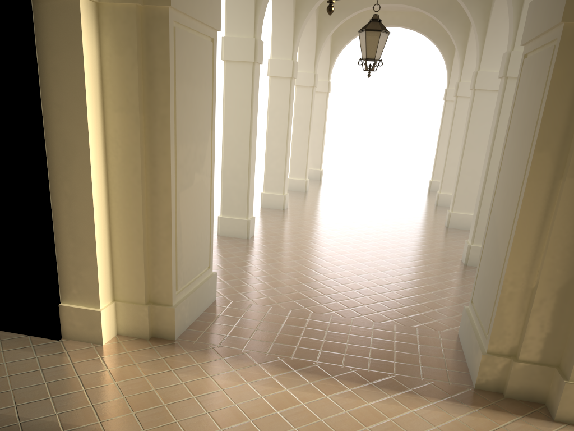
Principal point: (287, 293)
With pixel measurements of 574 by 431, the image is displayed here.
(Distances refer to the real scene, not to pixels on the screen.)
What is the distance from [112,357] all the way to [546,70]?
522cm

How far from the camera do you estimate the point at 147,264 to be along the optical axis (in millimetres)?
5751

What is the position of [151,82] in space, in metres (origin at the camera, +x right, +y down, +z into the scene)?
(-1.40, -2.18, 5.06)

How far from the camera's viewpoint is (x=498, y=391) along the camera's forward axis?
534 cm

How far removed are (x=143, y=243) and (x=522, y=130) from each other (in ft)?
13.9

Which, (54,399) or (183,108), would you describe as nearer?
(54,399)

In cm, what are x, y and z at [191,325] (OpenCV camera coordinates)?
(-125, 42, 640)

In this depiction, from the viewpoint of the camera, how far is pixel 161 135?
5224 mm

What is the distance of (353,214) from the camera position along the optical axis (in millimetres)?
14492

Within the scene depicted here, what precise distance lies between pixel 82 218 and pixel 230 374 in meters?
2.31

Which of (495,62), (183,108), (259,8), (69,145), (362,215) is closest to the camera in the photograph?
(69,145)

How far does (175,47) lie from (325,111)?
16.6m

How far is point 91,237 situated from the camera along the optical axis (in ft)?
17.5

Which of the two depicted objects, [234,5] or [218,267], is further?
[234,5]

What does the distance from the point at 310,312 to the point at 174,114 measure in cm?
327

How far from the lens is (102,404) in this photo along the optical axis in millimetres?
4612

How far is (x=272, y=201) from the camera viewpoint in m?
14.4

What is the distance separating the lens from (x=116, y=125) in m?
5.18

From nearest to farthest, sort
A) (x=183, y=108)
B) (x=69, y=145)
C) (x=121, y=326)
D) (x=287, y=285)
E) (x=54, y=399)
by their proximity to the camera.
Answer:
(x=54, y=399)
(x=69, y=145)
(x=183, y=108)
(x=121, y=326)
(x=287, y=285)

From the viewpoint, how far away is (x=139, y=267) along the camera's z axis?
224 inches

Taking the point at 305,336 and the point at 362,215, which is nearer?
the point at 305,336

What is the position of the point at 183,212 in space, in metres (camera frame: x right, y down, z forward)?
(-1.23, -0.96, 5.82)

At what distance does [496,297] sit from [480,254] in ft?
3.96
